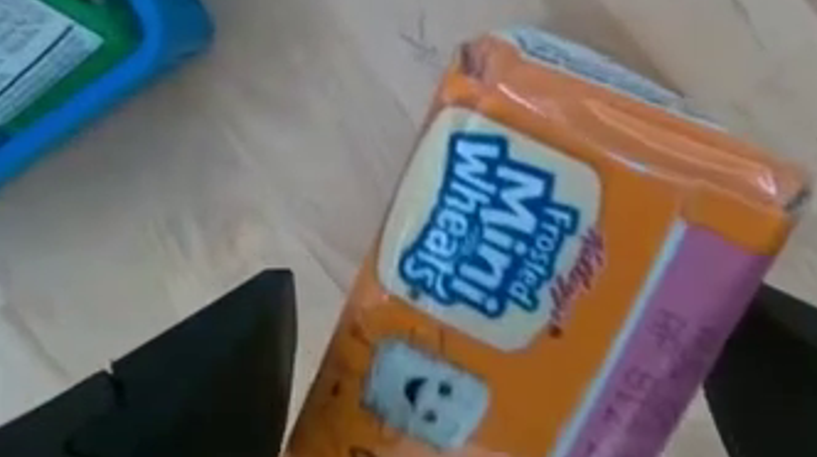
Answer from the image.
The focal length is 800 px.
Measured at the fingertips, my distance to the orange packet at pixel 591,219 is 1.3 inches.
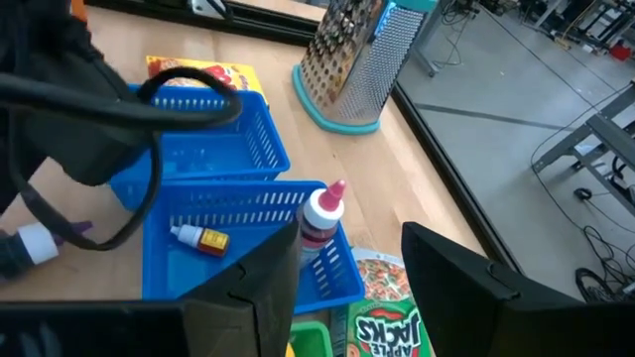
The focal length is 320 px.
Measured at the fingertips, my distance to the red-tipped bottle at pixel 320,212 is 4.5 inches.
